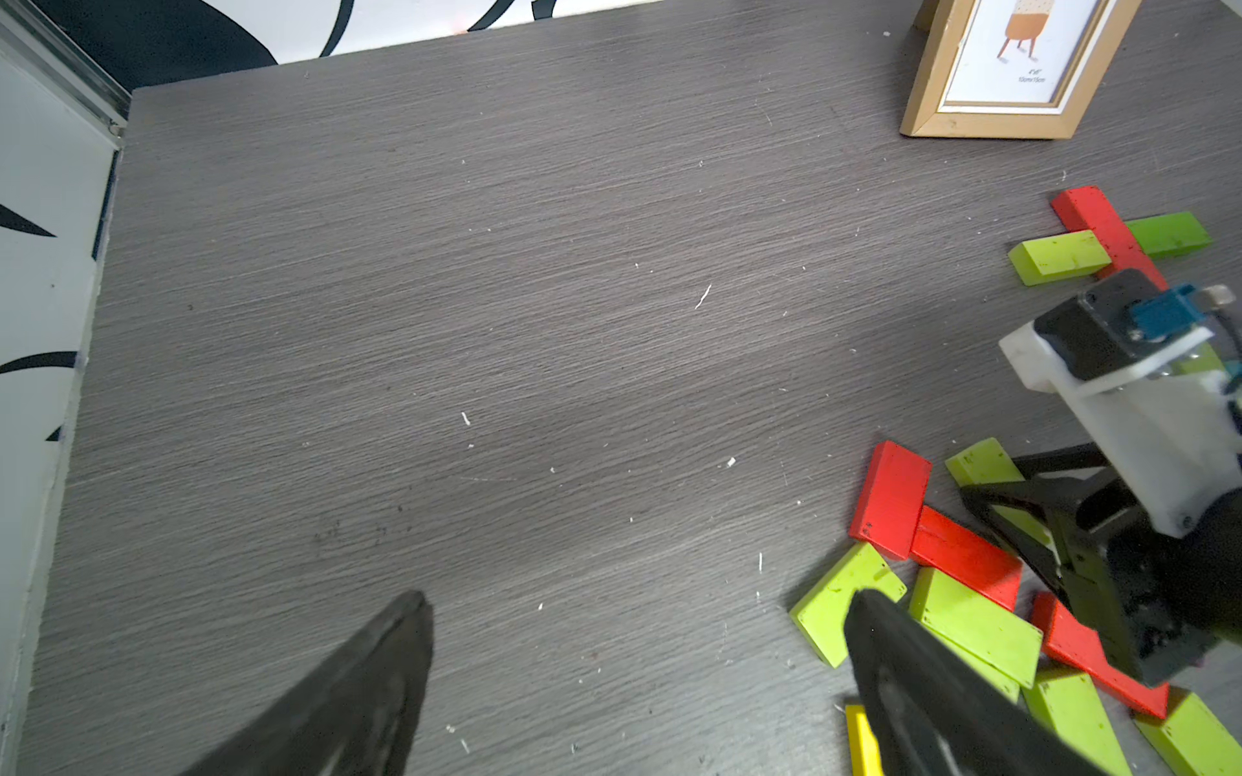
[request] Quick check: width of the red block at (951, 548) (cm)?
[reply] The red block at (951, 548): about 2.8 centimeters.
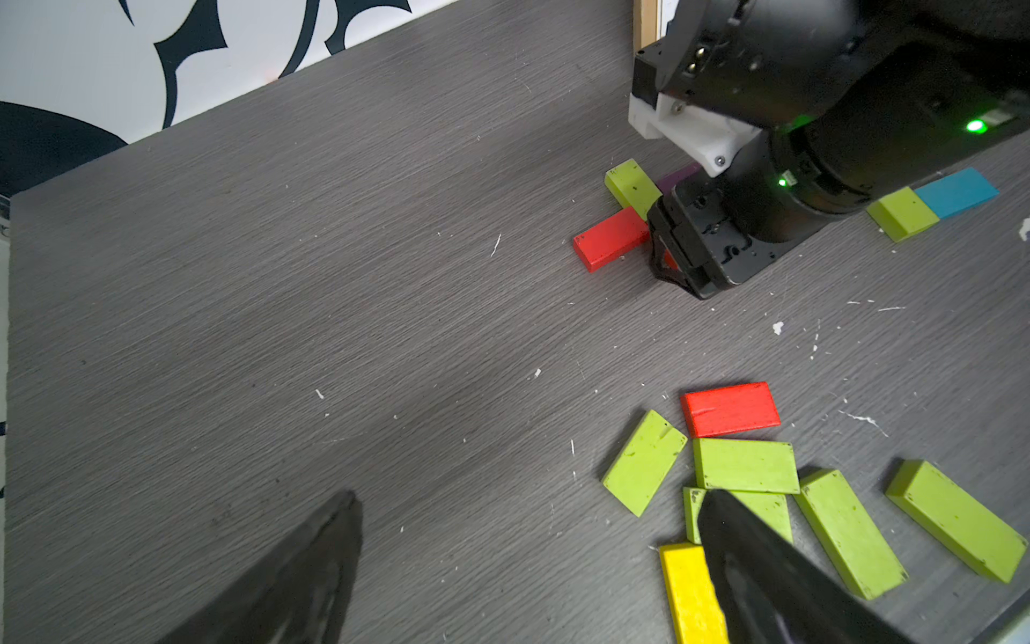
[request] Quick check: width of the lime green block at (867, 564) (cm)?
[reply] The lime green block at (867, 564): about 3.3 centimeters.
